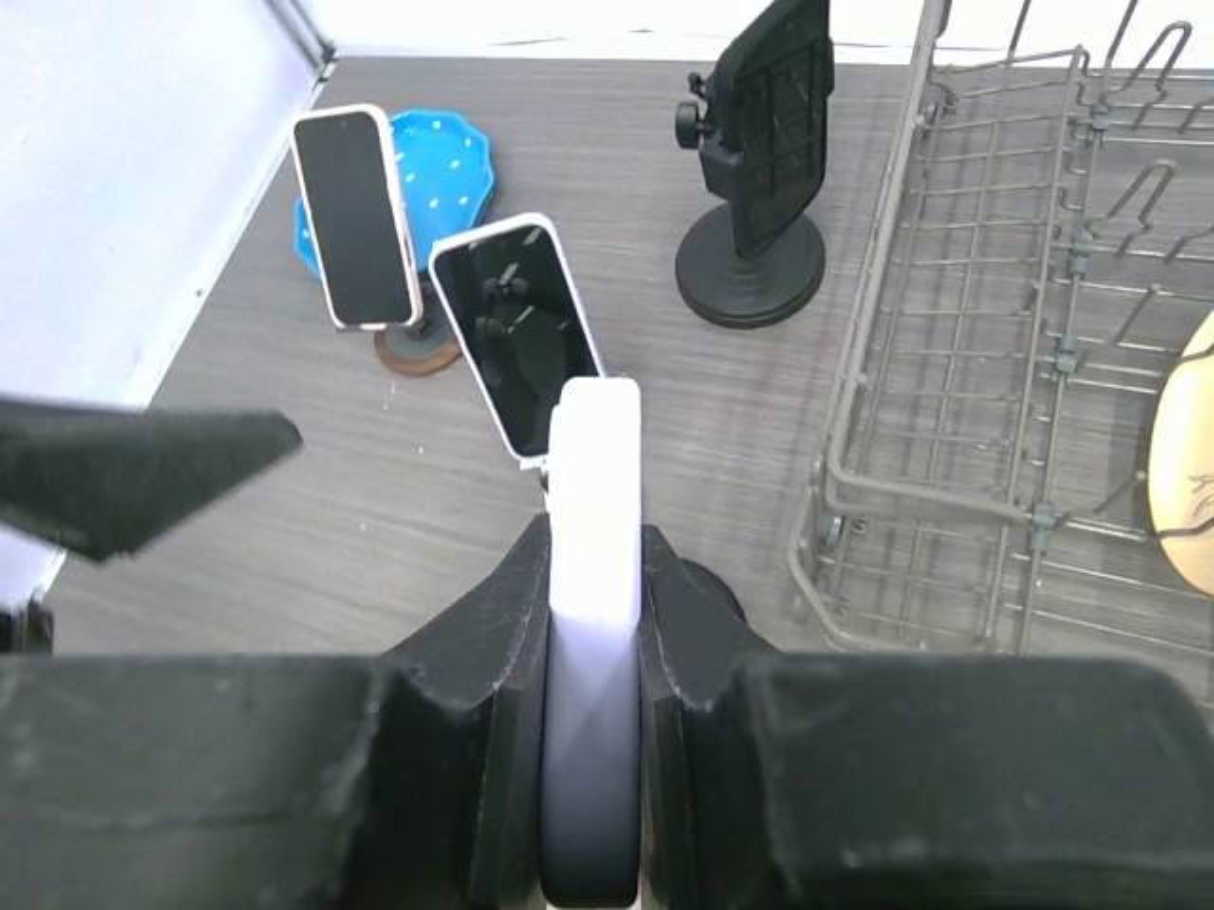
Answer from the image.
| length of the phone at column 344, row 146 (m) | 0.149 |
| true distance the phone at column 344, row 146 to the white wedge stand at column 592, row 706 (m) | 0.508 |
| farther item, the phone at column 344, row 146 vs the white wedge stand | phone |
